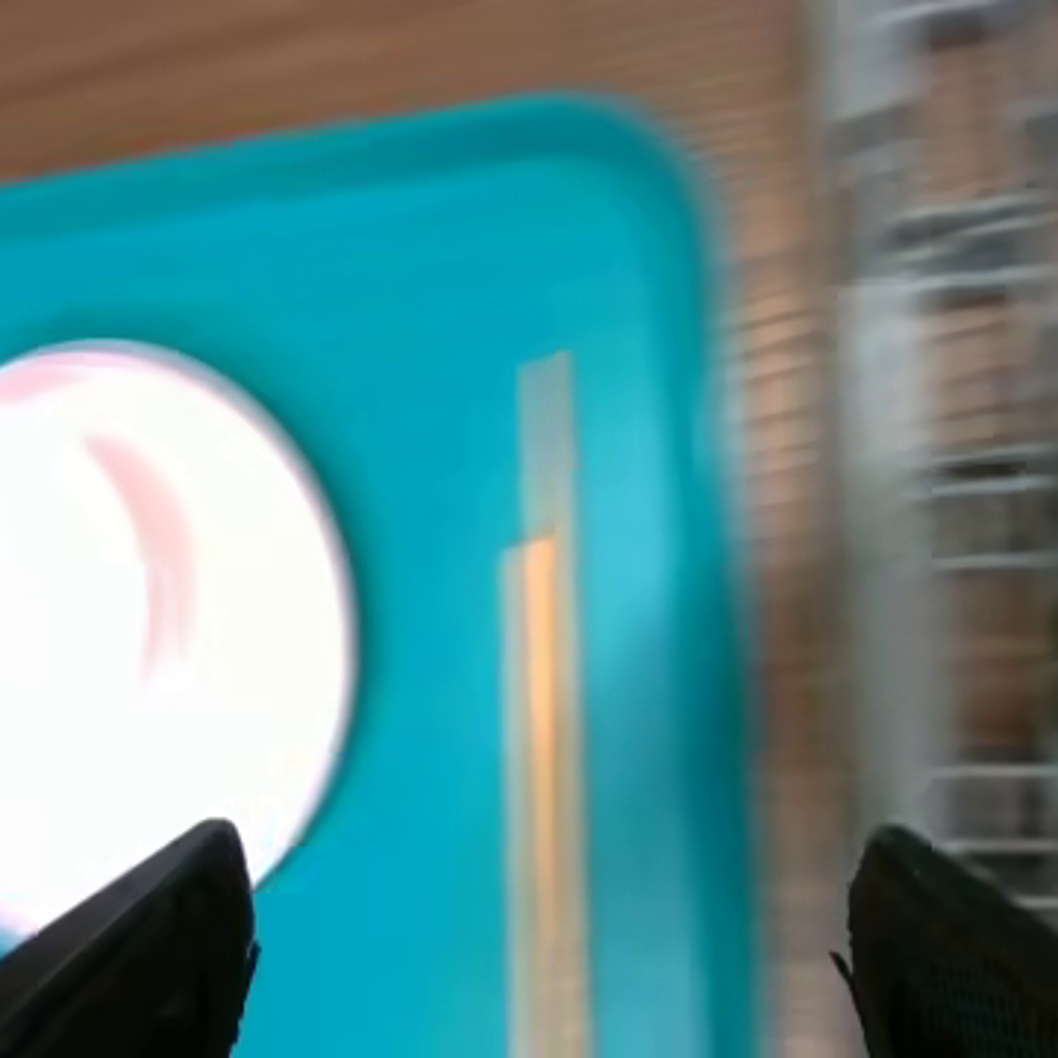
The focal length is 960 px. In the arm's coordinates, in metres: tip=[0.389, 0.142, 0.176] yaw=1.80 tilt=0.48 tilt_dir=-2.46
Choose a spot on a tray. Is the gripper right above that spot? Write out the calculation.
Tray: at (368, 263)
Spot straight below the gripper: (694, 651)
Gap right in the picture ~ -0.101 m
Gap up in the picture ~ 0.116 m
Picture right, in the arm's axes = (cos(yaw), sin(yaw)) = (cos(1.80), sin(1.80)) = (-0.227, 0.974)
Picture up, in the arm's axes = (-sin(yaw), cos(yaw)) = (-0.974, -0.227)
Move = gap right * picture right + gap up * picture up = -0.101 * (-0.227, 0.974) + 0.116 * (-0.974, -0.227) = (-0.090, -0.125) m
Goal = tip + move = (0.389, 0.142) + (-0.090, -0.125) = (0.299, 0.017) m
Length of the move = sqrt((-0.090)**2 + (-0.125)**2) = 0.154 m
Lined up (within 0.02 m)? 0.154 >= 0.02, so no
